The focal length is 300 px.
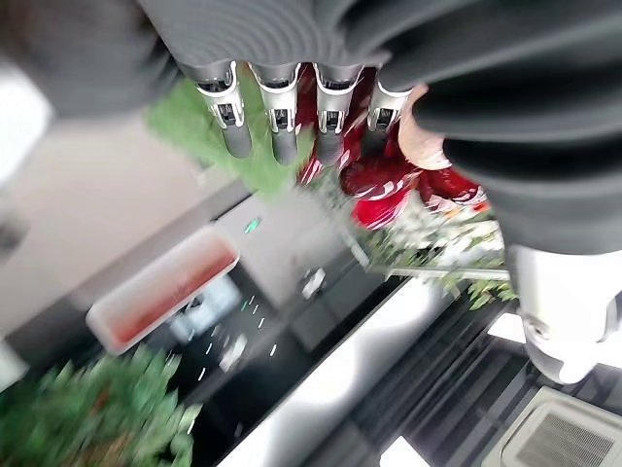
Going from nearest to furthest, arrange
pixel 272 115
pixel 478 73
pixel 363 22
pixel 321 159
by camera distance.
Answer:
pixel 363 22, pixel 478 73, pixel 272 115, pixel 321 159

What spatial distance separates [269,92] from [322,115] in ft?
0.109

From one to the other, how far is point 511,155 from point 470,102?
1.03 inches

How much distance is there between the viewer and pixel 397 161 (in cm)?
23.6

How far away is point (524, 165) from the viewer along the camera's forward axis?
0.312 feet

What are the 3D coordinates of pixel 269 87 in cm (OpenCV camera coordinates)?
(-1.6, -5.6, 10.5)

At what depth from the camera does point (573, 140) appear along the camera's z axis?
0.085 metres

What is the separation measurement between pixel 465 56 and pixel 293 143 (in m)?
0.108

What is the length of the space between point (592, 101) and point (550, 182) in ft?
0.104

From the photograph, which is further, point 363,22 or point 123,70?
point 123,70

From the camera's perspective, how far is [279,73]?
96 millimetres

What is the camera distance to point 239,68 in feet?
0.624

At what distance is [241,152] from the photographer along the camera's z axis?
162mm

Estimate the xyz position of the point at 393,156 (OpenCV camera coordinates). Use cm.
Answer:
(5.8, -7.3, 23.5)

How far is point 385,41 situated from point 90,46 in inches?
5.73

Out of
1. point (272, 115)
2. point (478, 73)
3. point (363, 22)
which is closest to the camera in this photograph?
point (363, 22)

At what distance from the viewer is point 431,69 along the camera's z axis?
0.062 metres

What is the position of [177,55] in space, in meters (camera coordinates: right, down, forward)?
(-0.033, -0.046, 0.072)

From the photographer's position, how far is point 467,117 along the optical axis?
3.34 inches

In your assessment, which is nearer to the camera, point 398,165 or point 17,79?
point 17,79

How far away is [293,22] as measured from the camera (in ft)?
0.179

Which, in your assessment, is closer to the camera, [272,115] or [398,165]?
[272,115]

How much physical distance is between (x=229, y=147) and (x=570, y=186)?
0.465 feet
